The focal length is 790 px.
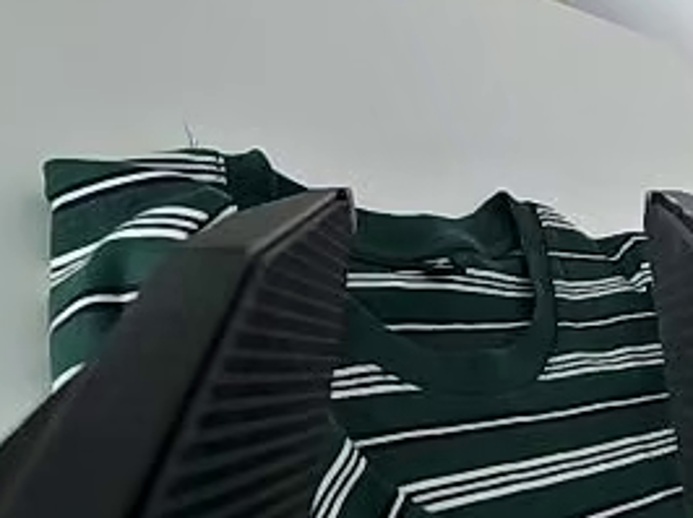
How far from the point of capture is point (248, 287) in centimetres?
7.4

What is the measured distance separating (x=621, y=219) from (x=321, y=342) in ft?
1.184

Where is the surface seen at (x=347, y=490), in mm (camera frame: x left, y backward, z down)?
(-2, -212, 58)

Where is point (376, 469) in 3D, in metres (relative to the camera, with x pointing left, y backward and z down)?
(-0.009, -0.224, 0.057)

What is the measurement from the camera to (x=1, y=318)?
20.1 cm

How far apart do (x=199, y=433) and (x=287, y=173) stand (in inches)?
8.93

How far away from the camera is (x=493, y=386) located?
27.1 cm

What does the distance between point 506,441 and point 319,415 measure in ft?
0.595

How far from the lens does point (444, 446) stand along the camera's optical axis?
24.3cm

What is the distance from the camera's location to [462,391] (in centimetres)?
26.2

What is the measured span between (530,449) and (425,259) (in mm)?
77

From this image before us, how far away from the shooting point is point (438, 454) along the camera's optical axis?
9.42 inches

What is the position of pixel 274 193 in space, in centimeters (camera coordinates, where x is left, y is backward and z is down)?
(2.2, -26.2, -2.1)

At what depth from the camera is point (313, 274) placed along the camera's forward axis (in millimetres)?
89

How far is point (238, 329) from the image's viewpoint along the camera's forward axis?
0.232 feet

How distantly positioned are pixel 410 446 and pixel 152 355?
0.178m

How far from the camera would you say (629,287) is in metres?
0.359
